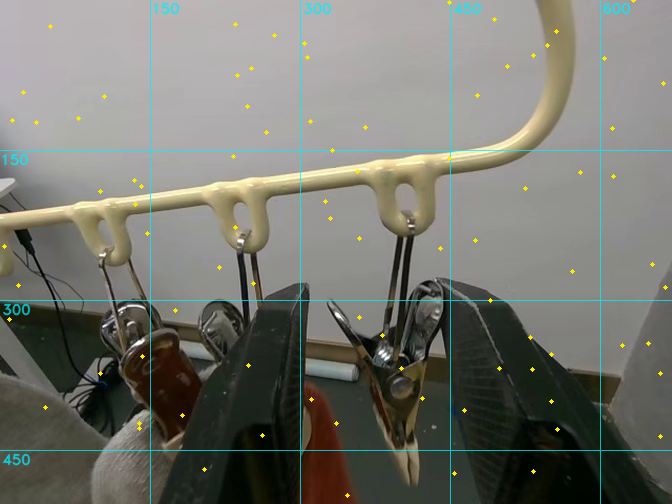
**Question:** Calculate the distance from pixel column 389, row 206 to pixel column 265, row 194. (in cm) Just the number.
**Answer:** 3.8

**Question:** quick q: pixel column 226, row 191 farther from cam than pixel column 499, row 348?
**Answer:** Yes

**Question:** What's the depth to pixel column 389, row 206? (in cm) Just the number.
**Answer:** 12.8

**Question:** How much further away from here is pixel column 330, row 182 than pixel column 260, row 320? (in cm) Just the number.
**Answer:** 4.8

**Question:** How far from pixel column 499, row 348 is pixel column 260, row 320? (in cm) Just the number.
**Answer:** 4.3

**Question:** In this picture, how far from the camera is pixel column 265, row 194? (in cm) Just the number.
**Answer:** 12.4

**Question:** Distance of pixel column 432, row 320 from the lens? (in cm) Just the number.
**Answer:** 11.1

